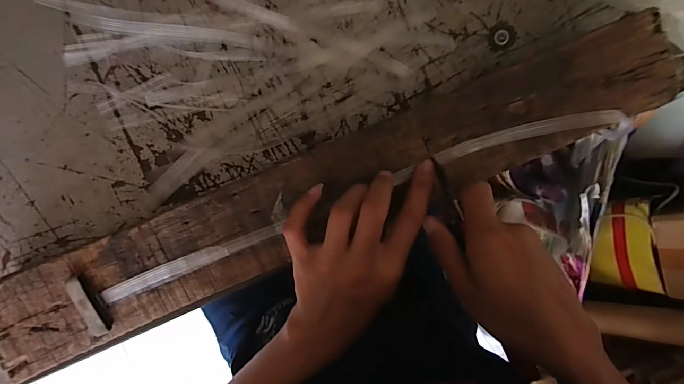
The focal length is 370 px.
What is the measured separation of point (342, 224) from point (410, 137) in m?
0.08

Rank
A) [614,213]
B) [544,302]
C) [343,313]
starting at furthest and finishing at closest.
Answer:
[614,213] > [343,313] > [544,302]

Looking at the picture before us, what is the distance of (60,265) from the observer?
246 mm

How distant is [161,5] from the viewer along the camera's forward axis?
287 millimetres

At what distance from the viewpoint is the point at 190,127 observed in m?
0.29

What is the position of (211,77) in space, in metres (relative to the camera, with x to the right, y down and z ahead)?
(-0.103, -0.091, 0.292)

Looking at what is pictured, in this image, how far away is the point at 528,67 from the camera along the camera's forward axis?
0.27m

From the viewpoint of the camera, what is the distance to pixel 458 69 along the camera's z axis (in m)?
0.31

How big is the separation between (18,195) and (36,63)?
0.344 ft

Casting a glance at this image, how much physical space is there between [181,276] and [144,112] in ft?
0.44

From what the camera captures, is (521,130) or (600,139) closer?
(521,130)

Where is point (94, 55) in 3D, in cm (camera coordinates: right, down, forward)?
(-19.2, -10.6, 28.3)

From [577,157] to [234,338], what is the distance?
938 millimetres

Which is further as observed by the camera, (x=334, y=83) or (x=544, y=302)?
(x=334, y=83)

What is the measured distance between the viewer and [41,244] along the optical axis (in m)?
0.29

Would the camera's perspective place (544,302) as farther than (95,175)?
No

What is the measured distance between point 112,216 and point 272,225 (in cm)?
14.1

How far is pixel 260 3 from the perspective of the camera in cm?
29.3

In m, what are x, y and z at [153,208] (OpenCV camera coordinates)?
(-0.153, 0.013, 0.296)

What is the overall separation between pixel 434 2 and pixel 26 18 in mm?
313

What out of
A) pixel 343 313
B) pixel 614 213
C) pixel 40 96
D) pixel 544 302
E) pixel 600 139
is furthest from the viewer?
pixel 614 213

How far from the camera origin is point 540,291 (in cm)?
22.1

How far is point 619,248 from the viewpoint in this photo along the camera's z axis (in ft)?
3.17
